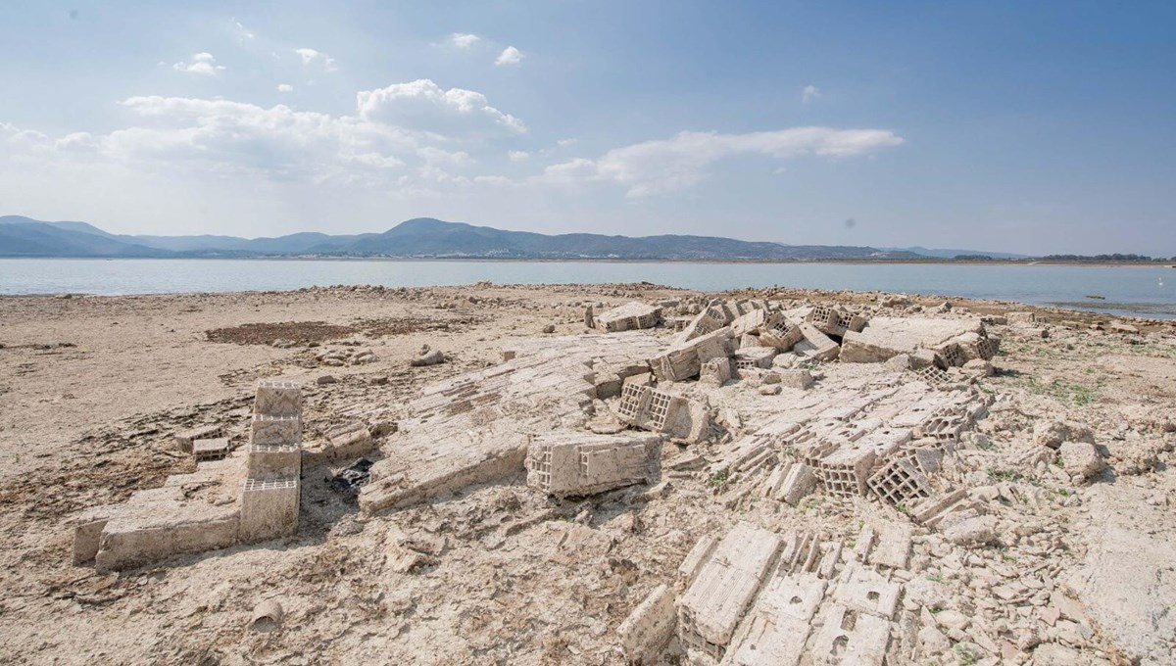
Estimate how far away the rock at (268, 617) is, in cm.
468.0
